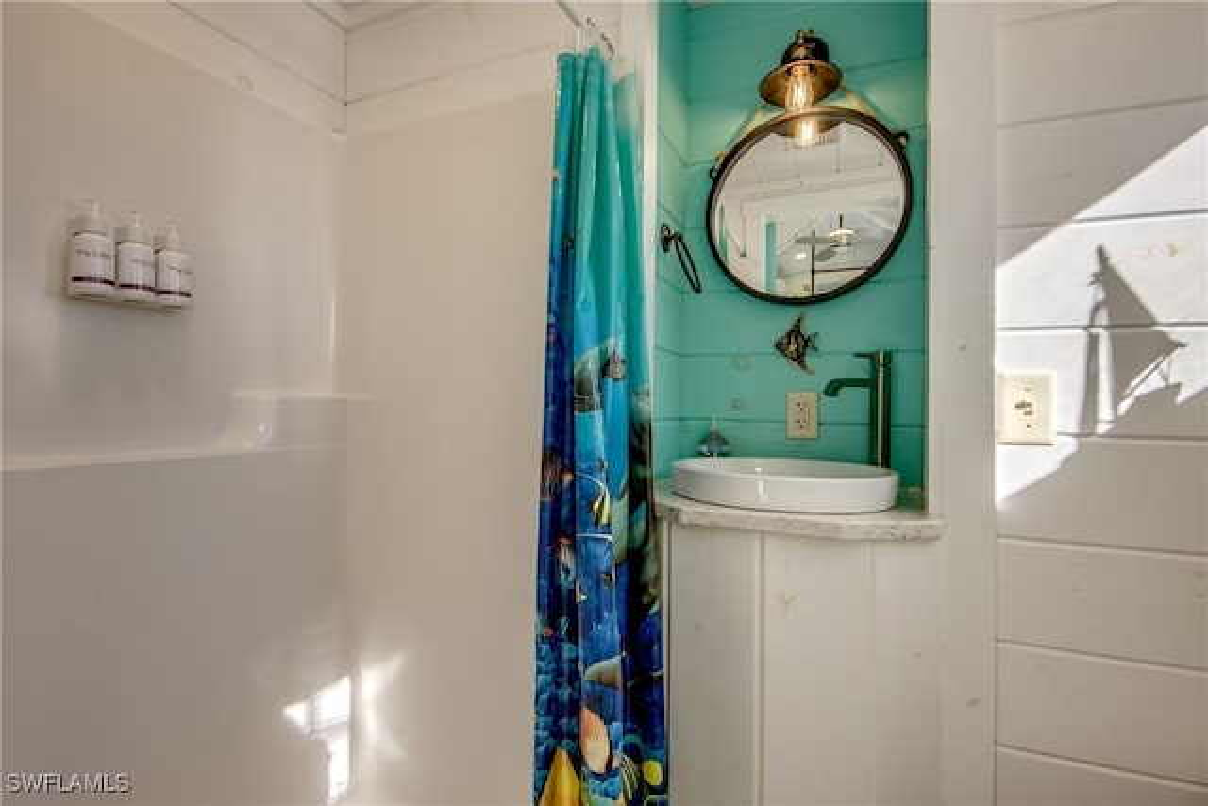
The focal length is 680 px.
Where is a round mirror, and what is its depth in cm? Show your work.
Position in the image: (808, 204)
Edge pixels: (723, 270), (895, 138)
Span in pixels = √((895 − 723)² + (270 − 138)²) = 217 px
Real span ≈ 49.1 cm
Depth = focal length × real span ÷ span in pixels = 680 × 49.1 ÷ 217 = 153.9 cm
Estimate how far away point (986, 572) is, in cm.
112.2
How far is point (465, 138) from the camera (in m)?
1.58
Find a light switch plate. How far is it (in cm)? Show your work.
Position in the image: (1025, 408)
Edge pixels: (1025, 372), (1027, 444)
Span in pixels = √((1027 − 1025)² + (444 − 372)²) = 72 px
Real span ≈ 11.9 cm
Depth = focal length × real span ÷ span in pixels = 680 × 11.9 ÷ 72 = 112.4 cm
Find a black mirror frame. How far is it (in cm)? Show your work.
Position in the image: (771, 131)
Edge pixels: (714, 257), (905, 134)
Span in pixels = √((905 − 714)² + (257 − 134)²) = 227 px
Real span ≈ 48.8 cm
Depth = focal length × real span ÷ span in pixels = 680 × 48.8 ÷ 227 = 146.2 cm
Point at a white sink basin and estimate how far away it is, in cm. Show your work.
Position in the image: (786, 484)
Edge pixels: (672, 478), (897, 489)
Span in pixels = √((897 − 672)² + (489 − 478)²) = 225 px
Real span ≈ 40.1 cm
Depth = focal length × real span ÷ span in pixels = 680 × 40.1 ÷ 225 = 121.2 cm
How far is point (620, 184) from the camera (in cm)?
125.4
